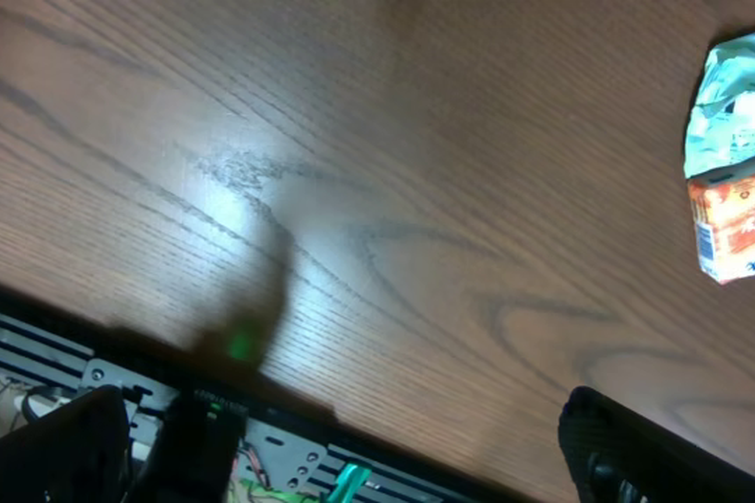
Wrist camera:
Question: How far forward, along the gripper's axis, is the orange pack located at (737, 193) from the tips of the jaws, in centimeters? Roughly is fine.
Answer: 19 centimeters in the pointing direction.

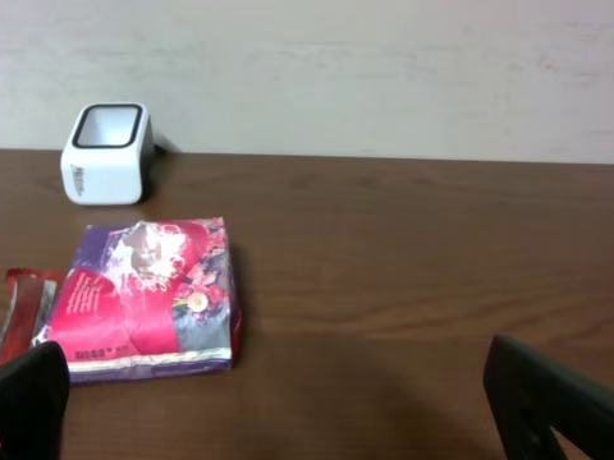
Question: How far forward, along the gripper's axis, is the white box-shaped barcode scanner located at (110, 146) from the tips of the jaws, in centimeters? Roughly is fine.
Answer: 38 centimeters in the pointing direction.

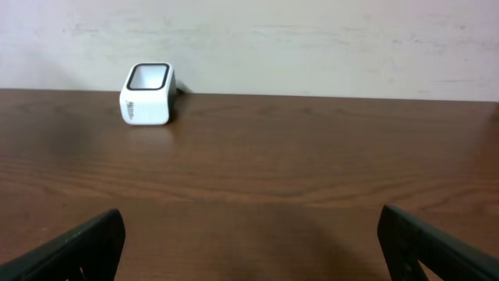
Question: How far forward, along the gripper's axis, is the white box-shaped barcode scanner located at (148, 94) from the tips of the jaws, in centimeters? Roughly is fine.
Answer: 37 centimeters in the pointing direction.

